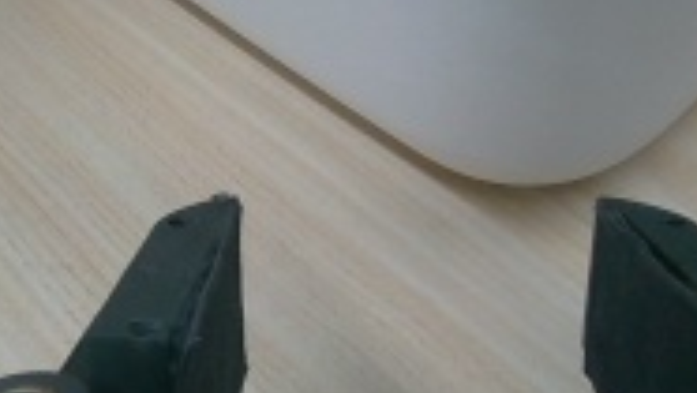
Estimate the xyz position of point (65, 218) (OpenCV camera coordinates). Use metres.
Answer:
(-0.060, 0.005, 0.173)

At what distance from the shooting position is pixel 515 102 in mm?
127

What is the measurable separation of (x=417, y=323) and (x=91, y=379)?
0.284ft

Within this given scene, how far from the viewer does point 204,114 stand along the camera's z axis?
0.18 m

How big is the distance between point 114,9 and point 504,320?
0.416 ft

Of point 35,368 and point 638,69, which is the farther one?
point 35,368

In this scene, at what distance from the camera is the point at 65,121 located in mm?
188

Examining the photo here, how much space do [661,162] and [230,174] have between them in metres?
0.09

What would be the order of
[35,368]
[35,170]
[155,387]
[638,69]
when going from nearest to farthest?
[155,387]
[638,69]
[35,368]
[35,170]

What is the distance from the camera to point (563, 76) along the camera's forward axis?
12.1 cm

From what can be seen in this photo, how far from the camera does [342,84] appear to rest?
15.6 centimetres

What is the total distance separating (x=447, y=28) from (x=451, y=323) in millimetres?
56

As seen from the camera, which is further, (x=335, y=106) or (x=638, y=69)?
(x=335, y=106)

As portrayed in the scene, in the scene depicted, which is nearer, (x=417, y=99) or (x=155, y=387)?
(x=155, y=387)

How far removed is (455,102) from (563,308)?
0.04 metres

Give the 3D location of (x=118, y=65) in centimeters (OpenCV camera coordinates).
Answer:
(-5.5, -3.1, 19.6)

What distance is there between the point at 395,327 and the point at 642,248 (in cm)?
7.1

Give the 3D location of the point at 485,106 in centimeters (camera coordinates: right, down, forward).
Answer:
(2.2, -1.4, 13.0)

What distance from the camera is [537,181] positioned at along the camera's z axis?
5.74 inches

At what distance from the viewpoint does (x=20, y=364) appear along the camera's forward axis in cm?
15.4

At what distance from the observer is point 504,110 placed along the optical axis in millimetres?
129

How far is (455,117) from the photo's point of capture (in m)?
0.14

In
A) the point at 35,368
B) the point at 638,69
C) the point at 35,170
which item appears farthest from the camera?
the point at 35,170
